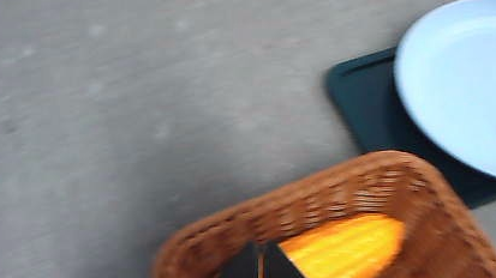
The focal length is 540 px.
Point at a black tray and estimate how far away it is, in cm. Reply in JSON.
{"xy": [360, 83], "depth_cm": 49.0}
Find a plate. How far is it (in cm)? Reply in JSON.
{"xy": [488, 65], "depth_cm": 49.8}
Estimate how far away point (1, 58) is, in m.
0.519
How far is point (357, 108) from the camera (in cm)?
47.4
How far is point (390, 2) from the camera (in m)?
0.556
